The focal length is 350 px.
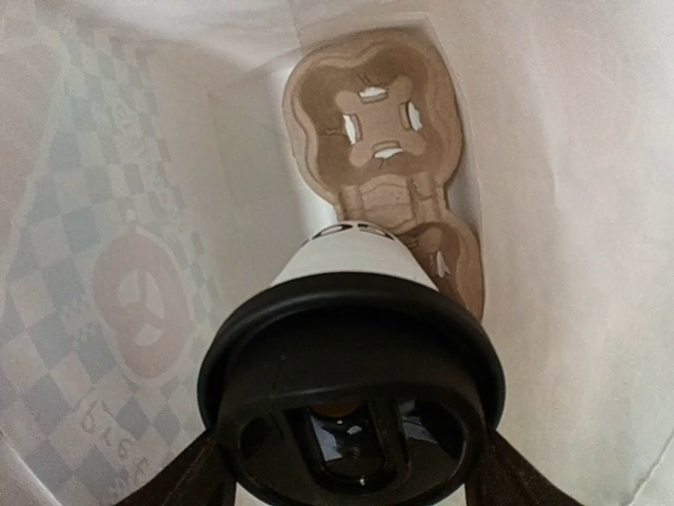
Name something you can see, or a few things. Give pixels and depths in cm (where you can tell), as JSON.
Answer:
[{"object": "cup carrier", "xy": [373, 137]}, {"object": "lidded cup", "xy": [353, 348], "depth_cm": 7.3}]

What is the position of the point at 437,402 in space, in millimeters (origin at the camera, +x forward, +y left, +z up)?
(69, -19, -29)

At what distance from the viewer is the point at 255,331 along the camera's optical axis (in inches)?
3.16

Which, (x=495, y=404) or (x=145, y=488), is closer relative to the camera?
(x=145, y=488)

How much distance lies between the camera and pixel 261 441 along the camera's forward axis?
0.257 feet

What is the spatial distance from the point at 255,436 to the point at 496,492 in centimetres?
6.2

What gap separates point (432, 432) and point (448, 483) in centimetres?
1.9

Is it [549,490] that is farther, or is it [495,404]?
[495,404]

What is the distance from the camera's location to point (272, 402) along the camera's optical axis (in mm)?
67

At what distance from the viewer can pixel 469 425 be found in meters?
0.072

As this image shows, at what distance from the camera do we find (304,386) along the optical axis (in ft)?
0.221

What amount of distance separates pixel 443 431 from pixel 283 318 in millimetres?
47

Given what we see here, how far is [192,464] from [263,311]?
42mm

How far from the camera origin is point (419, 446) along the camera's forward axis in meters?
0.078

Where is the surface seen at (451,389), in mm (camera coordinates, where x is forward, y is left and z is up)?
(69, -22, -26)

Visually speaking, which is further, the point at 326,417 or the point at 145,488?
the point at 326,417

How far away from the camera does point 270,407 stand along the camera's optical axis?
0.068 m

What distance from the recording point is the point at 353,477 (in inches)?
3.33
